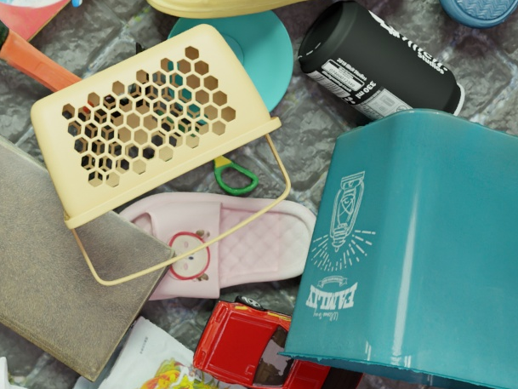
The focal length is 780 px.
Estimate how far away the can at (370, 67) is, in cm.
74.2
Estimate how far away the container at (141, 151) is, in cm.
64.9
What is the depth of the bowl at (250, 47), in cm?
73.4
